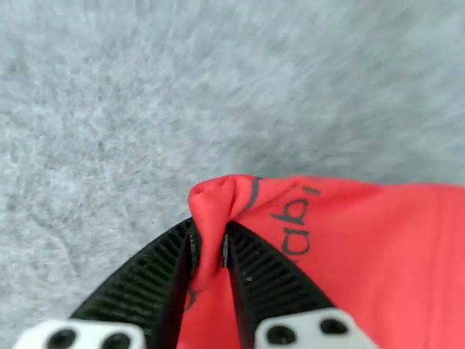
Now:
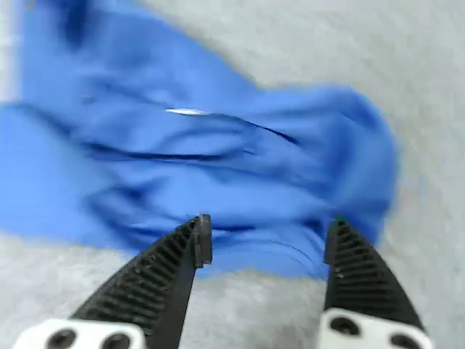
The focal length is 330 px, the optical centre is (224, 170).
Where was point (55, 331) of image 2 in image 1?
on the gripper
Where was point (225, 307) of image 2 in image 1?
out of view
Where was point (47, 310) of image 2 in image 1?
out of view
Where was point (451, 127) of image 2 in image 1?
[380, 122]
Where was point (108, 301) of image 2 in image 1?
on the gripper
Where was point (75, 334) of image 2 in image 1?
on the gripper
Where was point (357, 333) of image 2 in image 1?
on the gripper
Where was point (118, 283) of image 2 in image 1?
on the gripper
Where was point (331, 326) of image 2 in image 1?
on the gripper
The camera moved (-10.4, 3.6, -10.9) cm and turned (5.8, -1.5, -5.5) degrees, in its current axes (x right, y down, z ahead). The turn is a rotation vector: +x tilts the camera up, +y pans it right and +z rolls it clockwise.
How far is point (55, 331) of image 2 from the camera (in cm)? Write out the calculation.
In image 1: it moves with the camera, so can't triangulate
Depth by eye ≈ 7.1 cm
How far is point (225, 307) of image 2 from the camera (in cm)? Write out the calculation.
In image 1: out of view, so can't triangulate
Depth by eye ≈ 27.5 cm
